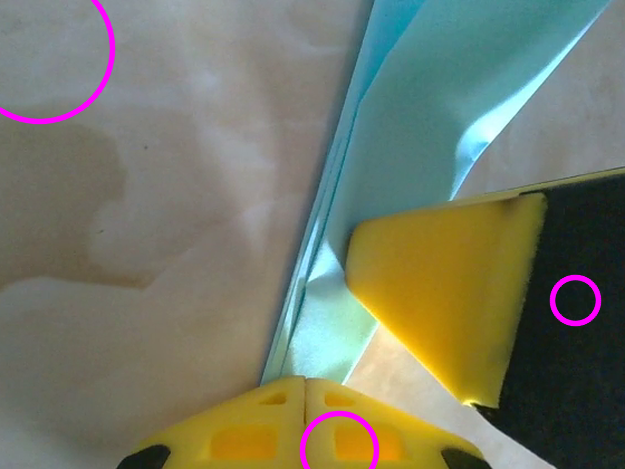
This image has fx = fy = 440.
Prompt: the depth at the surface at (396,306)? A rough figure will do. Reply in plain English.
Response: About 78 millimetres.

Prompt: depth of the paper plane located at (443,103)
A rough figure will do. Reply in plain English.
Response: 105 millimetres from the camera.

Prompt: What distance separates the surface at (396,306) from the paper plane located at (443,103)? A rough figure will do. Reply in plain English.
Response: Looks like 54 millimetres.

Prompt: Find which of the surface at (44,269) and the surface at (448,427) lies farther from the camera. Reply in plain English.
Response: The surface at (448,427), I'd say.

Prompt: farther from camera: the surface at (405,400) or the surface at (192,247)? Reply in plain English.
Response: It would be the surface at (405,400).

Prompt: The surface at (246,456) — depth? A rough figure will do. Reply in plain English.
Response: Roughly 72 millimetres from the viewpoint.

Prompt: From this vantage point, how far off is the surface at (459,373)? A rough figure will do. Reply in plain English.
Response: Looks like 66 millimetres.

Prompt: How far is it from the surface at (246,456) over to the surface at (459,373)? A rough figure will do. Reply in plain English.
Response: approx 37 millimetres

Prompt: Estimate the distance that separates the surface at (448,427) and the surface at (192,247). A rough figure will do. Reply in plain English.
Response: Roughly 100 millimetres in a straight line.

